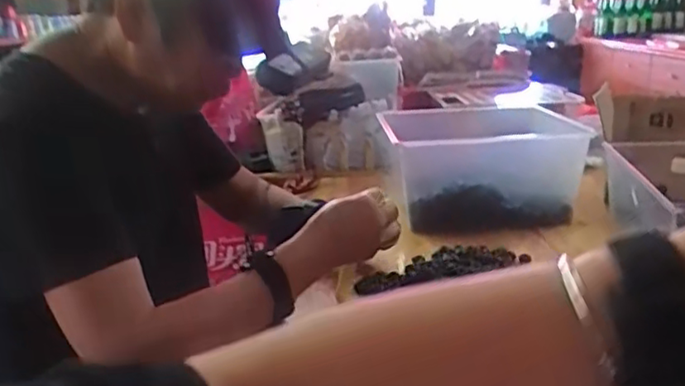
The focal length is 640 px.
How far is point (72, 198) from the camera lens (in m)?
1.034

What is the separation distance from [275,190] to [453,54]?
1.042 meters

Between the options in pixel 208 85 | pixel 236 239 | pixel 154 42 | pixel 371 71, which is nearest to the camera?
pixel 154 42

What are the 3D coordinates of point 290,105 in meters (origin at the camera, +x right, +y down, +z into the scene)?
(-0.099, -0.168, 1.239)

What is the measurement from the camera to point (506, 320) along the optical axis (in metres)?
0.238

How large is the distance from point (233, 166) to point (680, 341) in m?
0.773

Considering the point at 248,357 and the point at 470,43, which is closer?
the point at 248,357

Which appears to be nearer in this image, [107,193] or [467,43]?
[107,193]

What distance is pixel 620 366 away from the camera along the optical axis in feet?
0.761

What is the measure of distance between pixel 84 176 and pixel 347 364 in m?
0.818

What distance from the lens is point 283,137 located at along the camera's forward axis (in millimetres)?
1315

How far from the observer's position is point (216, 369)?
0.254 meters

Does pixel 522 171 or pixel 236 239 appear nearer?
pixel 522 171

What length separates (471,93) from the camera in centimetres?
159.2

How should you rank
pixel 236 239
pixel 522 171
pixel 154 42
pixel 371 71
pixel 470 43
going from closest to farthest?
pixel 154 42 < pixel 522 171 < pixel 236 239 < pixel 371 71 < pixel 470 43

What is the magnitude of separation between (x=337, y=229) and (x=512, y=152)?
0.341m

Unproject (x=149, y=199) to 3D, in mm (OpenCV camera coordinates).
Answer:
(-301, 10, 1003)

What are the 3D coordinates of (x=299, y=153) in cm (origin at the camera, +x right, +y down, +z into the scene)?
(-9.1, -8.3, 135.4)

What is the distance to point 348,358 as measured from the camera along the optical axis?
9.80 inches

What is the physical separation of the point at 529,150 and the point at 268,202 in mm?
392

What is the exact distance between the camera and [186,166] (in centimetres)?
88.6

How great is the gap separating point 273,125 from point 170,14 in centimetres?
72.0

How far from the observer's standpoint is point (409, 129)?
1.186m
